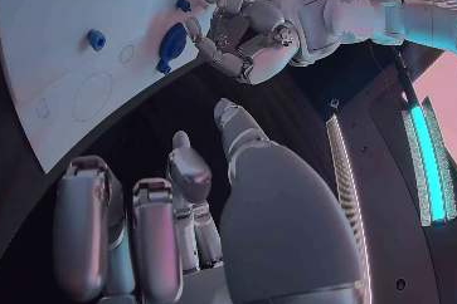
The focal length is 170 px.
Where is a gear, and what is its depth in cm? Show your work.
Pixel: (171, 43)
Edges: (160, 70), (182, 25)
Size in pixels = √((182 − 160)² + (70 − 25)²) = 50 px
Real size ≈ 7.5 cm
Depth = focal length × real size / size in pixels = 170 × 7.5 / 50 = 25.5 cm
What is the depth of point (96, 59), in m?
0.137
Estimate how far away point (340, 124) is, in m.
2.995
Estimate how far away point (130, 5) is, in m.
0.130
